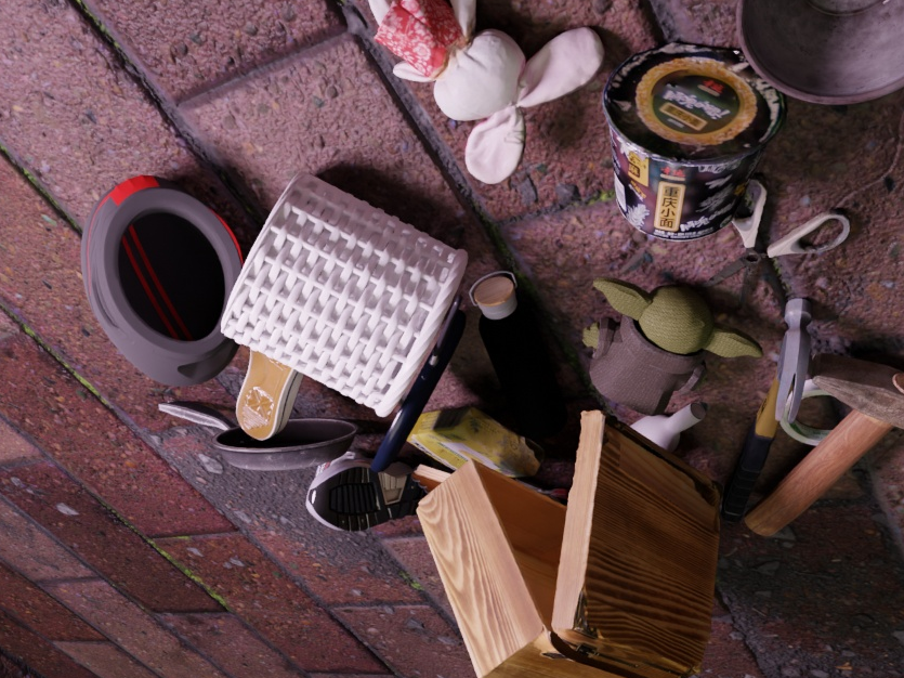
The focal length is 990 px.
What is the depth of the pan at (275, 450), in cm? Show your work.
Edge pixels: (157, 407), (357, 432)
True span ~ 26.9 cm
Span in pixels = sqrt((357 - 157)**2 + (432 - 407)**2) = 202 px
Depth = focal length * true span / span in pixels = 990 * 26.9 / 202 = 131.8 cm
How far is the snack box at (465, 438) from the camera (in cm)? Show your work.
Edge pixels: (424, 411), (533, 476)
True span ~ 15.4 cm
Span in pixels = sqrt((533 - 424)**2 + (476 - 411)**2) = 127 px
Depth = focal length * true span / span in pixels = 990 * 15.4 / 127 = 120.0 cm
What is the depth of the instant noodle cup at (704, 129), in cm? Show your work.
Edge pixels: (685, 42), (685, 241)
True span ~ 16.2 cm
Span in pixels = 241 - 42 = 199 px
Depth = focal length * true span / span in pixels = 990 * 16.2 / 199 = 80.6 cm
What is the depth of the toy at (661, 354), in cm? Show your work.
Edge pixels: (585, 346), (760, 346)
True span ~ 17.9 cm
Span in pixels = 760 - 585 = 175 px
Depth = focal length * true span / span in pixels = 990 * 17.9 / 175 = 101.3 cm
